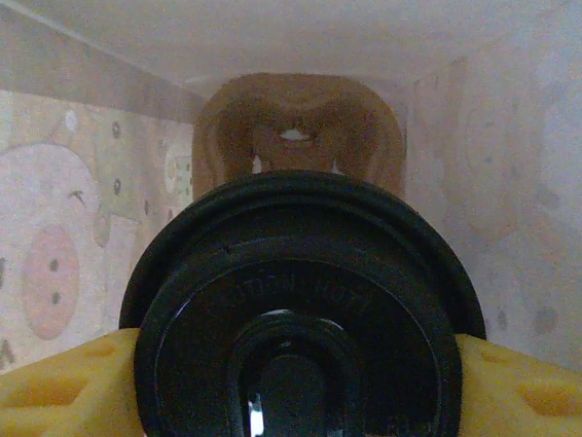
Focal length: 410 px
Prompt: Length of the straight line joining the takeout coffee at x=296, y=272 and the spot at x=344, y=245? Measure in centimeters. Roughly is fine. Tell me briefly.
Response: Approximately 1 centimeter.

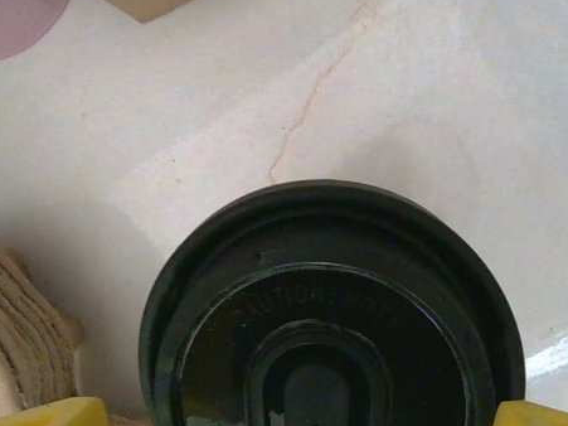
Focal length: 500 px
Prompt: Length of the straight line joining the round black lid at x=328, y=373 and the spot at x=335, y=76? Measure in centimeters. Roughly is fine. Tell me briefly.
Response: Approximately 15 centimeters.

